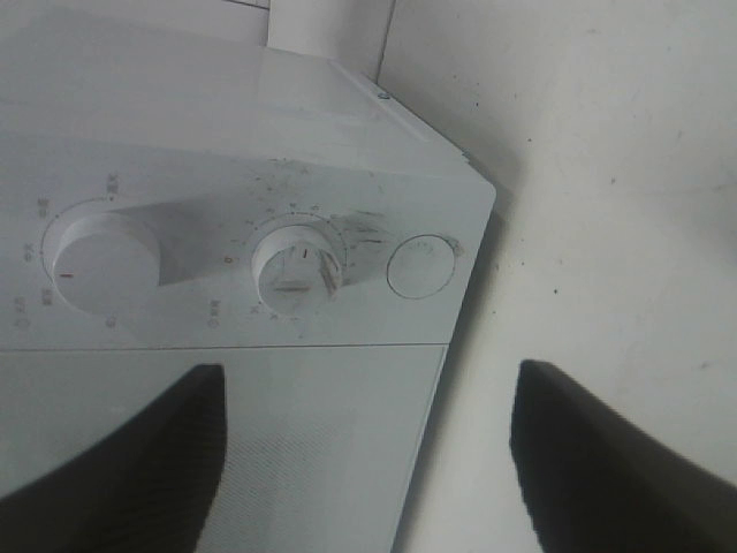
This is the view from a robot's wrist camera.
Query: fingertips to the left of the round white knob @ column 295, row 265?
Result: nope
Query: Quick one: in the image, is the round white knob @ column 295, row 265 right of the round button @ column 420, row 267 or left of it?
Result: left
